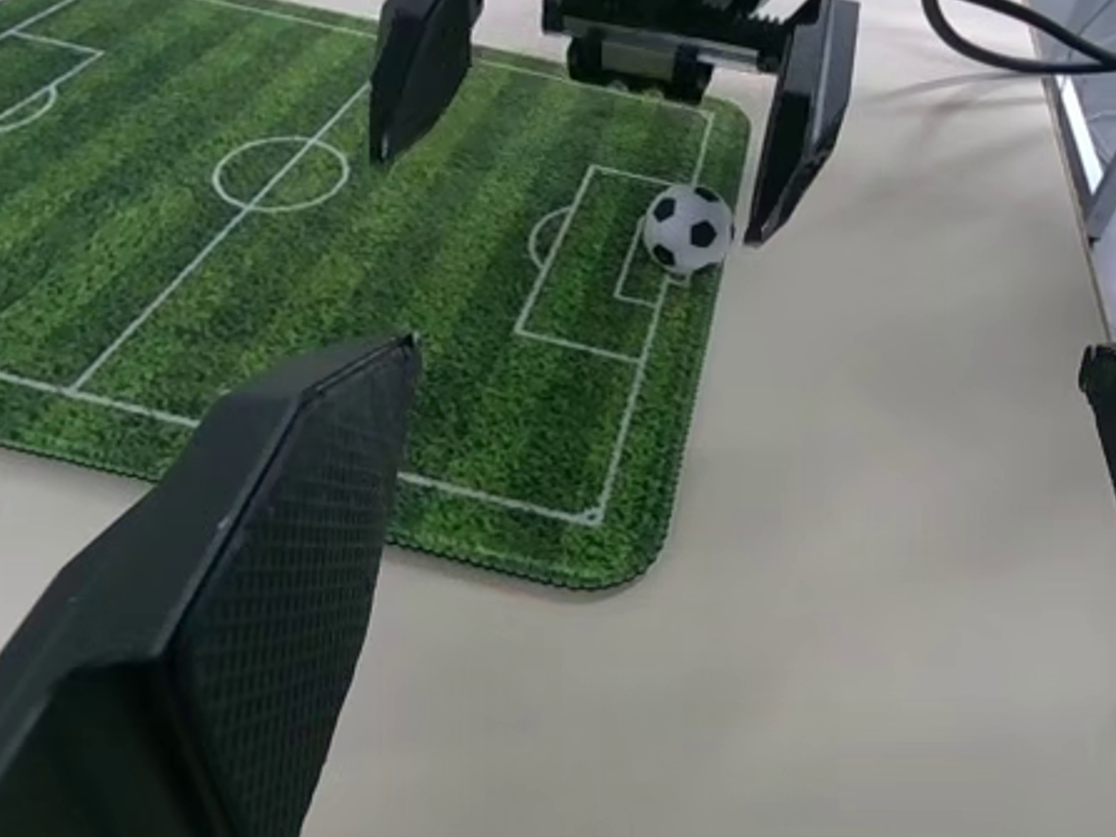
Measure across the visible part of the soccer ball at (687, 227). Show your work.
Actual size ≈ 2.5 cm
Edges: (687, 183), (687, 276)
Size in the image = 276 - 183 = 93 px
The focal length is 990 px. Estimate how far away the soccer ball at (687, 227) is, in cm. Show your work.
Depth = focal length · actual size / size in the image = 990 · 2.5 / 93 = 26.6 cm
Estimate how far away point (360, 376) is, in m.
0.088
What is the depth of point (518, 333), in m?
0.224
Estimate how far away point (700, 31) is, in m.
0.247
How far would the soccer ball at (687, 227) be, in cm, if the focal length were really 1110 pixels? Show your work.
Depth = focal length · actual size / size in the image = 1110 · 2.5 / 93 = 29.8 cm
